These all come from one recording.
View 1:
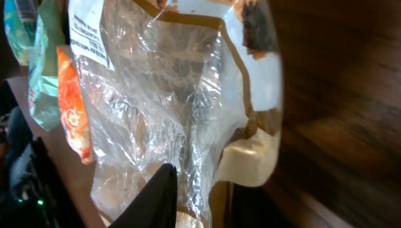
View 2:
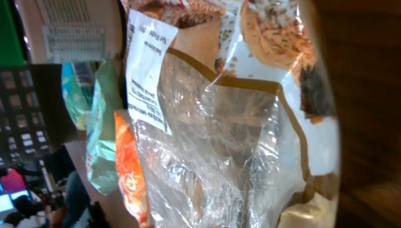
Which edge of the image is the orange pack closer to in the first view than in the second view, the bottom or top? top
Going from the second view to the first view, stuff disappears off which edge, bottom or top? top
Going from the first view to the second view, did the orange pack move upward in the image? no
